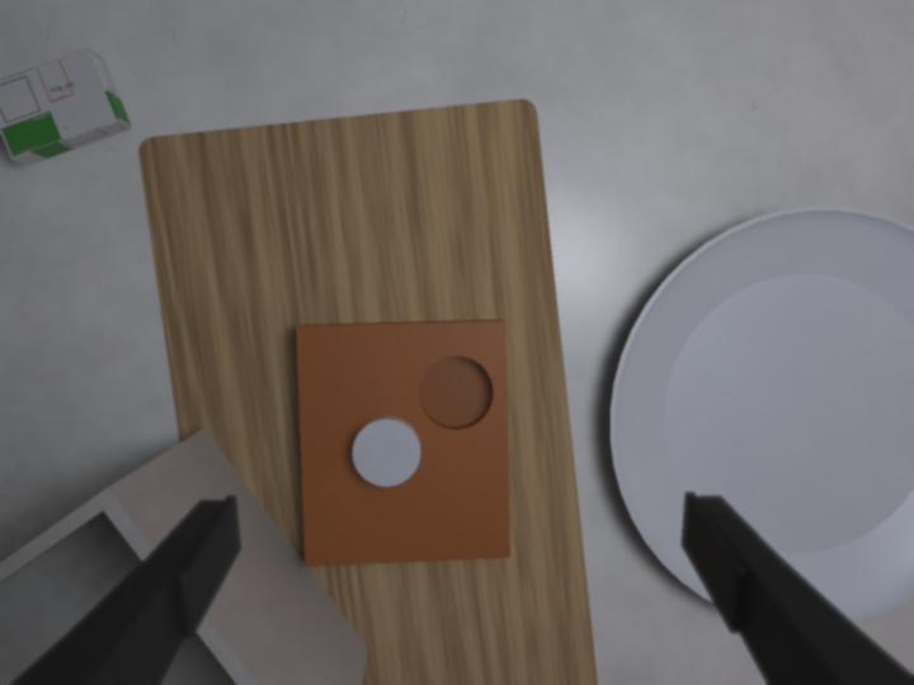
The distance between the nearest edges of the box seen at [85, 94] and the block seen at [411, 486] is 6.2 inches.
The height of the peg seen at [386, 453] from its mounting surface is 0.5 inches.
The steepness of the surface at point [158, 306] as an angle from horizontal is 5 deg.
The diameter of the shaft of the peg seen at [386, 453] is 1.6 inches.
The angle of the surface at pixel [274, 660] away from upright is 0 deg.
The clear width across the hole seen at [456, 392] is 1.8 inches.
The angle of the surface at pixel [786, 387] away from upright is 90 deg.
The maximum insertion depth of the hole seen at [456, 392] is 0.5 inches.
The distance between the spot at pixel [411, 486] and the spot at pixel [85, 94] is 11.9 inches.
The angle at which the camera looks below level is 85 deg.
